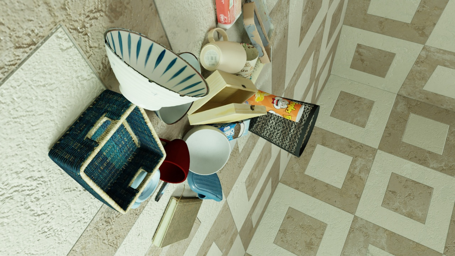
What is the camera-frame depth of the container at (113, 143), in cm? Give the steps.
Edge pixels: (76, 118), (149, 180)
Real size parallel to the image plane ≈ 16.5 cm
Size in the image = √((149 - 76)² + (180 - 118)²) = 96 px
Focal length ≈ 330 px
Distance = focal length × real size / size in the image = 330 × 16.5 / 96 = 56.7 cm
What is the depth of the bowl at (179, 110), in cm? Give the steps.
Edge pixels: (194, 55), (166, 124)
Real size parallel to the image plane ≈ 15.0 cm
Size in the image = √((194 - 166)² + (124 - 55)²) = 74 px
Distance = focal length × real size / size in the image = 330 × 15.0 / 74 = 66.9 cm
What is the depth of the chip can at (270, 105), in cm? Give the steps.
Edge pixels: (251, 96), (301, 114)
Real size parallel to the image plane ≈ 19.1 cm
Size in the image = √((301 - 251)² + (114 - 96)²) = 53 px
Distance = focal length × real size / size in the image = 330 × 19.1 / 53 = 118.9 cm
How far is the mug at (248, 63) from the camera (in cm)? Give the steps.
Edge pixels: (250, 44), (244, 77)
Real size parallel to the image plane ≈ 10.0 cm
Size in the image = √((250 - 244)² + (77 - 44)²) = 34 px
Distance = focal length × real size / size in the image = 330 × 10.0 / 34 = 97.1 cm
